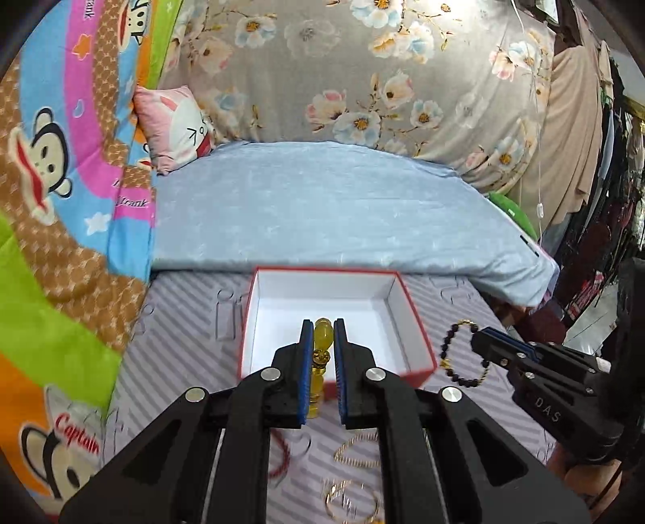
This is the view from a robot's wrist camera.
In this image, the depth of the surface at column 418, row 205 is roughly 73.0 cm.
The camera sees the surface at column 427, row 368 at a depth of 27.3 cm.
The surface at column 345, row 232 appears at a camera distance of 52.8 cm.
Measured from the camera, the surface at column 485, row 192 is 110.7 cm away.
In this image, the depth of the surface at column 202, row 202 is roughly 55.6 cm.
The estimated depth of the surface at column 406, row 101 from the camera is 91.5 cm.
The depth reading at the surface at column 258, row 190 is 64.0 cm.
